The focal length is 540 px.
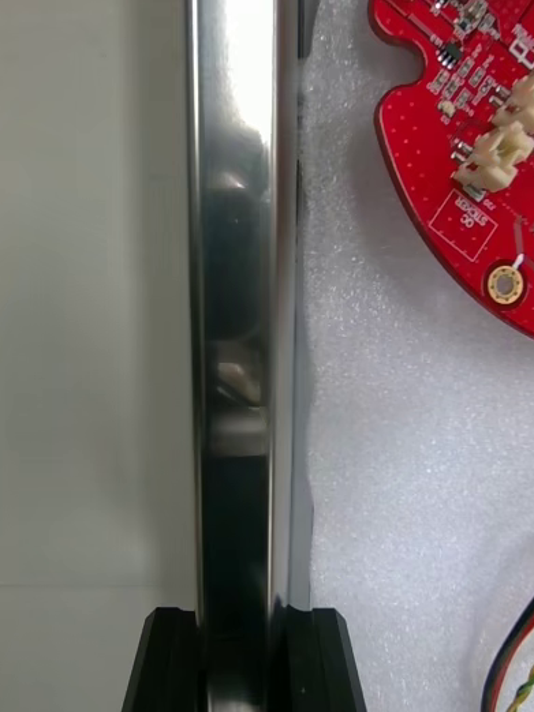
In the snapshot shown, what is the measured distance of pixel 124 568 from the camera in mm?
121

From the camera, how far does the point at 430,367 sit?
0.12 meters

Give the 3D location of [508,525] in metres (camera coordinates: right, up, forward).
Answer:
(0.056, -0.039, 0.125)

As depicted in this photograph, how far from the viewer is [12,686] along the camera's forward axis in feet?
0.41

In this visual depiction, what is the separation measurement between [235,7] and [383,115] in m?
0.04

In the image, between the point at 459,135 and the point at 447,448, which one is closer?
the point at 459,135

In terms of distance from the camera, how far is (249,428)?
0.08 metres

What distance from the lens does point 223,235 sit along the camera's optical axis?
76 millimetres

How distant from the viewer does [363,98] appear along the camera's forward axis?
0.10m

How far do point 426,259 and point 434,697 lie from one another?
10.7 cm

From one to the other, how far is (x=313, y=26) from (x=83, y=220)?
5.7 centimetres

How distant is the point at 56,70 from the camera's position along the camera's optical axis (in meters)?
0.10

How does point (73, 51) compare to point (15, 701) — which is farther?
point (15, 701)

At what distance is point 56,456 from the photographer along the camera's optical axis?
11.4cm

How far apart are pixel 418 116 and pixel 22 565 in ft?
0.41

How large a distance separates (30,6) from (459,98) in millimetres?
79

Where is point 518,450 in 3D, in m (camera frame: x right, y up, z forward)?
(0.056, -0.021, 0.121)

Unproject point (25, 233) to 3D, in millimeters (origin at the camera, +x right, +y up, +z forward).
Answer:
(-47, 24, 104)

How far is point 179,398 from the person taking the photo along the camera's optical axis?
0.11 m

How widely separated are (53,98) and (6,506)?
8.5 centimetres
